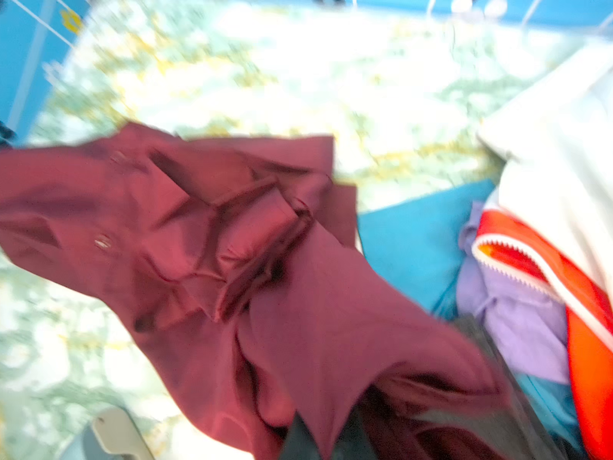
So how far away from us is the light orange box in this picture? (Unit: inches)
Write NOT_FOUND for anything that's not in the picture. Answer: NOT_FOUND
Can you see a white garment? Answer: yes
